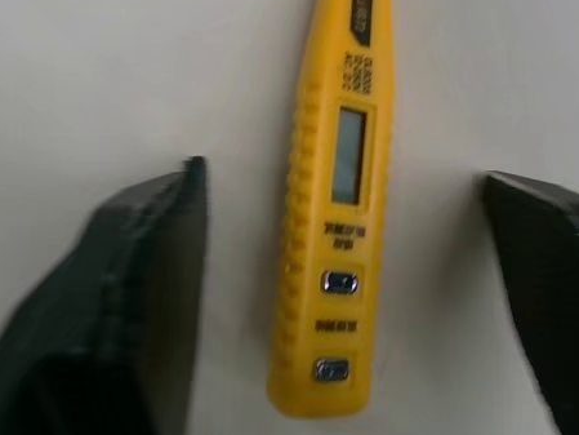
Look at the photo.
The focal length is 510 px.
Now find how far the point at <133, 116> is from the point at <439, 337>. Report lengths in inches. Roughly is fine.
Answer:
3
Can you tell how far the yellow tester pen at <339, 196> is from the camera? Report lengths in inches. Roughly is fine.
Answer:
4
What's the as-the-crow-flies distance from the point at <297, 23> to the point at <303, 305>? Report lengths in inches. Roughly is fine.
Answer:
2
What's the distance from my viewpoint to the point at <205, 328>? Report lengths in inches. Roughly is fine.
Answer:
4
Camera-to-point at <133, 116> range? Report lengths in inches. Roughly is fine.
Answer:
4
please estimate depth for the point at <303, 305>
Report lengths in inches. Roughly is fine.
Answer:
3
